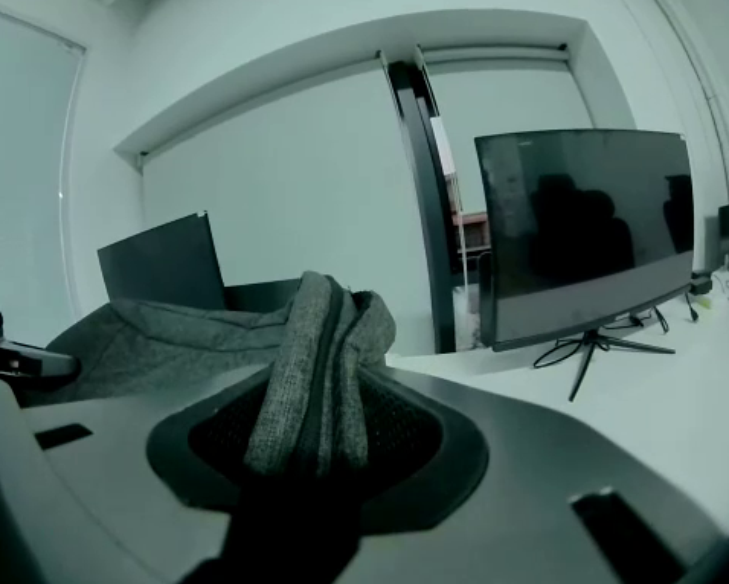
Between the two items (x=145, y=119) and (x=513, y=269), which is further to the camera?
(x=145, y=119)

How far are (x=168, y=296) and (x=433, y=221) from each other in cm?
84.4

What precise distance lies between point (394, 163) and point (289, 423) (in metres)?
0.759

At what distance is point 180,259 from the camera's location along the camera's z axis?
45.1cm

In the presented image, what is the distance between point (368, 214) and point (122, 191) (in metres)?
1.195

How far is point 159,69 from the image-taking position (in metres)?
0.474

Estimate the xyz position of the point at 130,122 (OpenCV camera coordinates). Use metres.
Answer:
(-1.053, -0.754, 0.539)

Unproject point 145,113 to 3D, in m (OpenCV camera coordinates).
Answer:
(-0.921, -0.751, 0.527)

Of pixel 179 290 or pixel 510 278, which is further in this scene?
pixel 179 290

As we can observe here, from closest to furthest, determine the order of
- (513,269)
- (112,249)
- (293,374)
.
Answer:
(293,374) < (513,269) < (112,249)

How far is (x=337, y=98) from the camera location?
62.5cm

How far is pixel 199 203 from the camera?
75.3 cm

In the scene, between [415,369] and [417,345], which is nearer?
[415,369]

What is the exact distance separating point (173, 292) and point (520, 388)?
32.78 inches

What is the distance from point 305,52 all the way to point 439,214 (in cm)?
72.5

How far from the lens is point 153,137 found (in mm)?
642

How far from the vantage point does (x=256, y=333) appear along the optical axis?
21.3 cm

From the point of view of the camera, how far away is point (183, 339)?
20.5cm

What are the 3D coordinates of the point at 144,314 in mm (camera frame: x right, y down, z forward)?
(-259, 38, 202)

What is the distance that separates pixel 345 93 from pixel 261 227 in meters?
0.574

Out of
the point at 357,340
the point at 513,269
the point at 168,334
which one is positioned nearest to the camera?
the point at 357,340

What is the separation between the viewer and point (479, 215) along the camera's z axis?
731mm

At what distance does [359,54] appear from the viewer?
55.9cm
